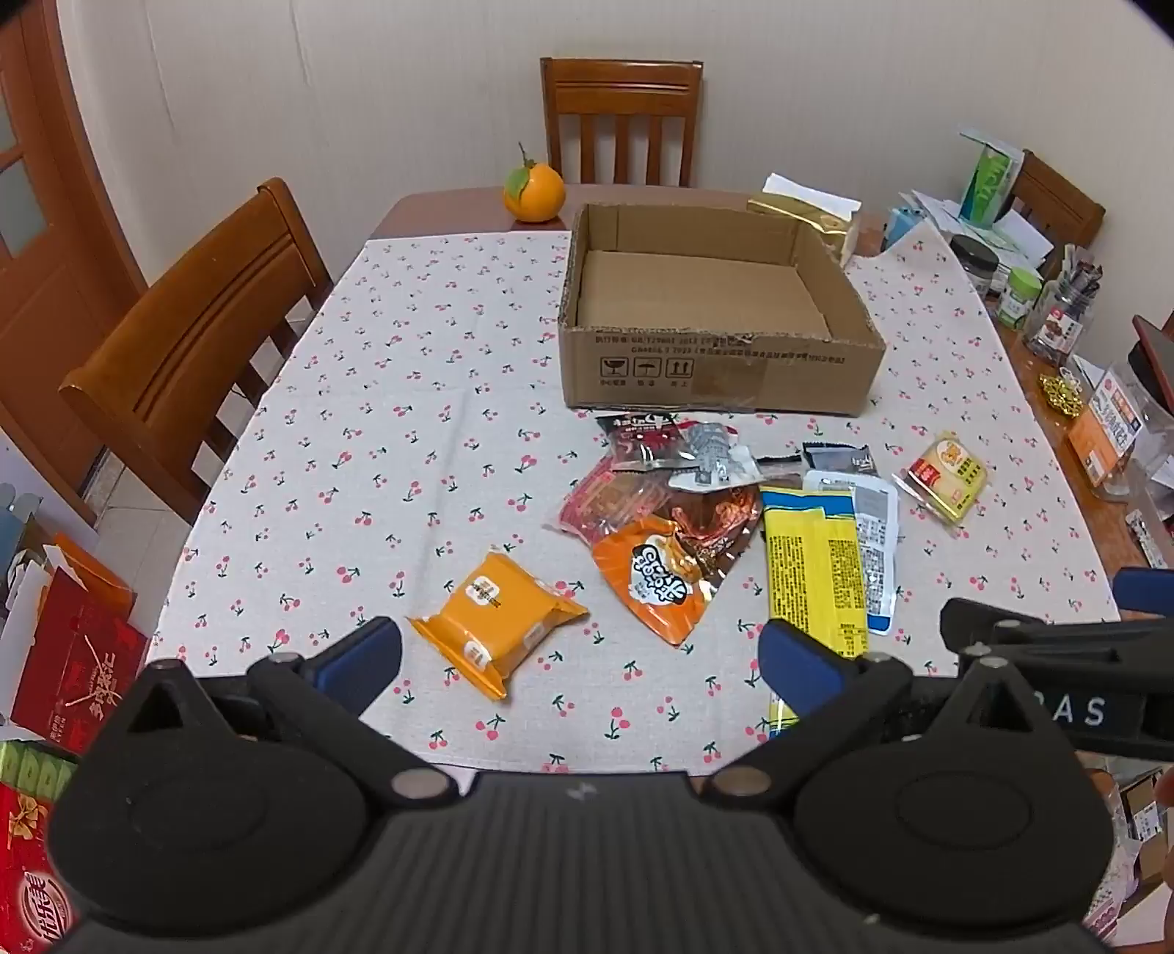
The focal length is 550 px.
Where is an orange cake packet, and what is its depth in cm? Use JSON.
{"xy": [494, 632], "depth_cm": 29.1}
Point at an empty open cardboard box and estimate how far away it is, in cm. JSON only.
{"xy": [715, 368], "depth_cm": 39.2}
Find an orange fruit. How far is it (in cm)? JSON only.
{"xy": [533, 192], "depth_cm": 60.5}
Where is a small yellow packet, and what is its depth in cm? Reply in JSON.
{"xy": [947, 477], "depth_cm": 36.2}
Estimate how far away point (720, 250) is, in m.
0.56
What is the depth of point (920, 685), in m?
0.08
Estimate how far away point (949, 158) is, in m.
1.08
